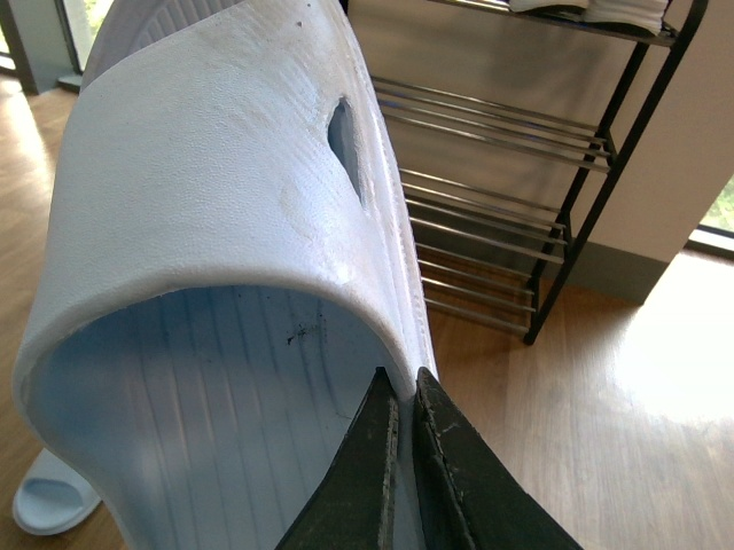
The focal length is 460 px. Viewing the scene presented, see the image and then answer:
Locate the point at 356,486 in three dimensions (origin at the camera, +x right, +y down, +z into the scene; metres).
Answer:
(-0.002, 0.029, 0.065)

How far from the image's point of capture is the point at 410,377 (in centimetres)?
8.6

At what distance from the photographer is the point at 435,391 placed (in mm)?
86

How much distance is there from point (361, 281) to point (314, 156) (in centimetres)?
2.7

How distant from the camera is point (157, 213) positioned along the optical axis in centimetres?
7.2

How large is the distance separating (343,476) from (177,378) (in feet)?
0.267

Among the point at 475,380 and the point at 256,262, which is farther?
the point at 475,380

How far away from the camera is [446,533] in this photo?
0.067 m

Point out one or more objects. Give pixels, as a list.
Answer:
- black-framed chrome-bar shoe rack (579, 245)

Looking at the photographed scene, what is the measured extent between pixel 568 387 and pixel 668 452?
16.7 cm

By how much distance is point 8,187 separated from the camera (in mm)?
1069

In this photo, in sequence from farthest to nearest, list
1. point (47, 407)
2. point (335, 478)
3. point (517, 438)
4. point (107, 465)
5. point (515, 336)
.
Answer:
1. point (515, 336)
2. point (517, 438)
3. point (107, 465)
4. point (47, 407)
5. point (335, 478)

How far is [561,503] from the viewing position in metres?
0.619

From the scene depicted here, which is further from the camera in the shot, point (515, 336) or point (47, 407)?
point (515, 336)

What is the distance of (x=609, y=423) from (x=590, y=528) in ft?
0.627

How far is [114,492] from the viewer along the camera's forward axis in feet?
0.373

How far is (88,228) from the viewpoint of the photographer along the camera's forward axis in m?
0.076

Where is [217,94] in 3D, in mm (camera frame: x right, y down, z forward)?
(-28, -35, 85)
